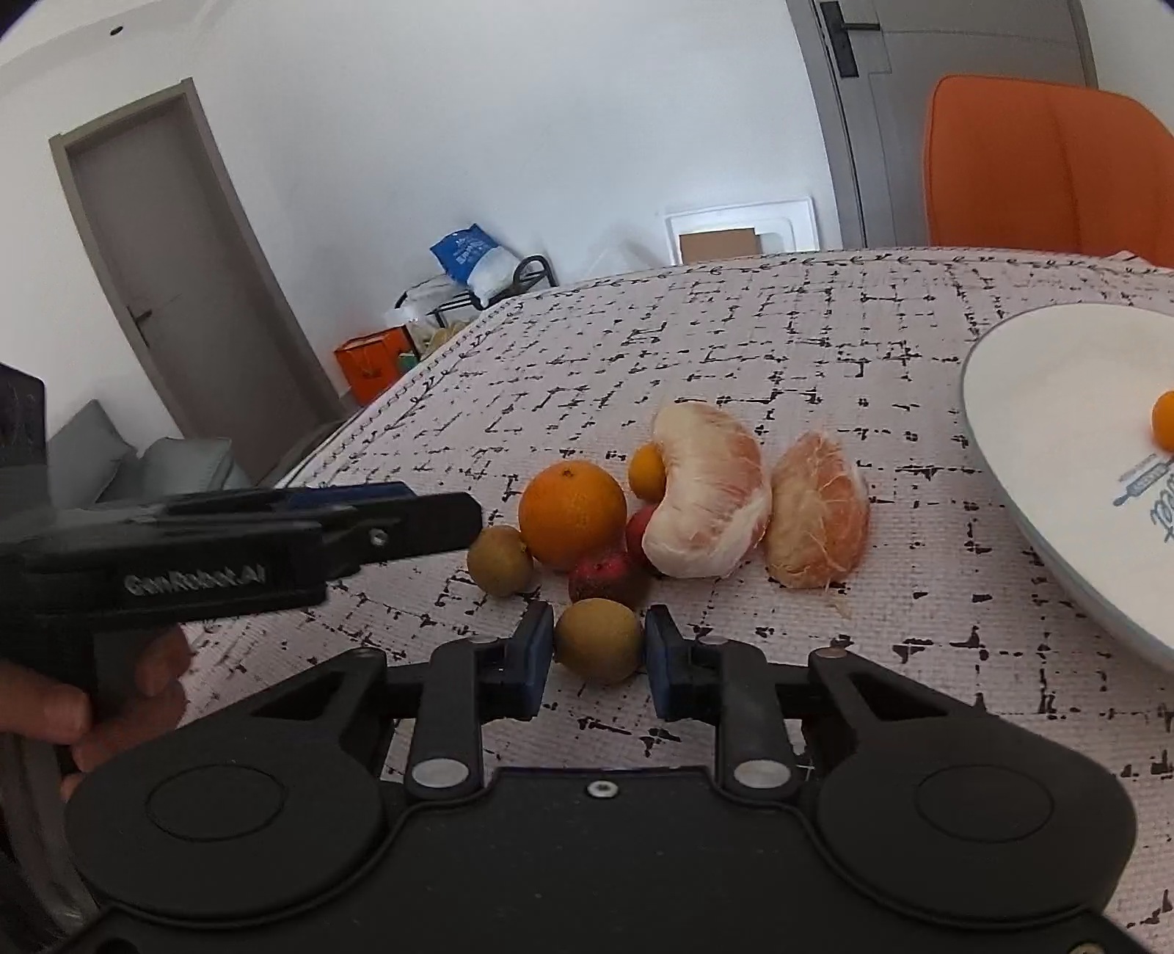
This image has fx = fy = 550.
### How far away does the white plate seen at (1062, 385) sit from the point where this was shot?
16.8 cm

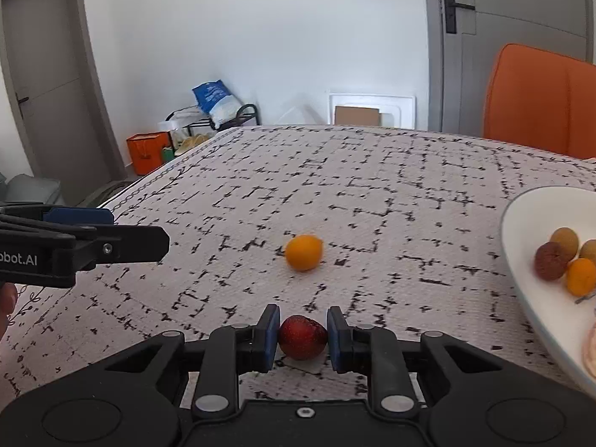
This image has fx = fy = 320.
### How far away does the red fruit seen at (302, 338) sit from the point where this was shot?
11.9 cm

